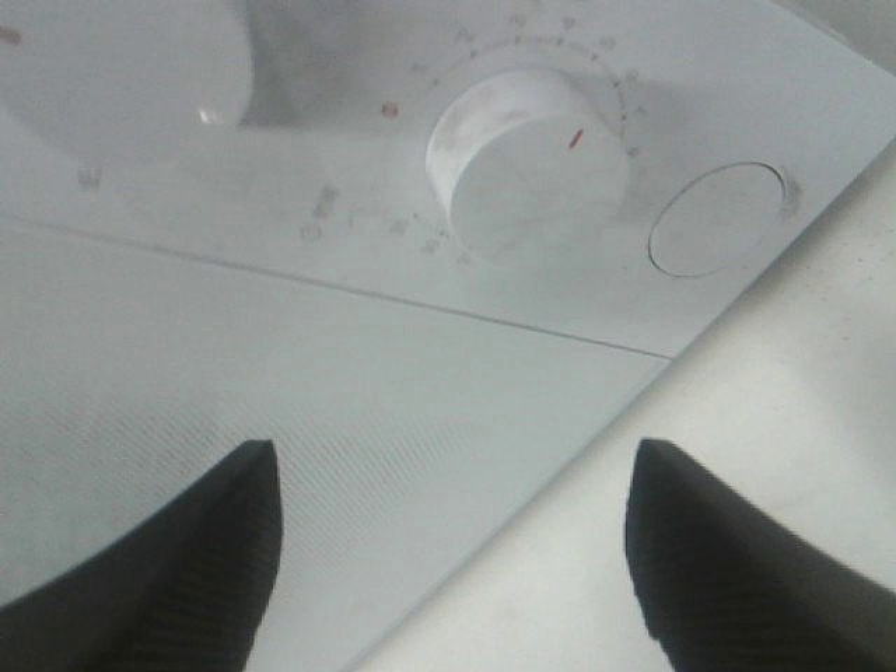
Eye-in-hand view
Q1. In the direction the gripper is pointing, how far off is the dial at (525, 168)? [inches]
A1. 1.1 in

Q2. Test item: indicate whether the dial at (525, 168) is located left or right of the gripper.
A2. Right

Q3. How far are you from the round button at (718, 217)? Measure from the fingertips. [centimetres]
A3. 10.1 cm

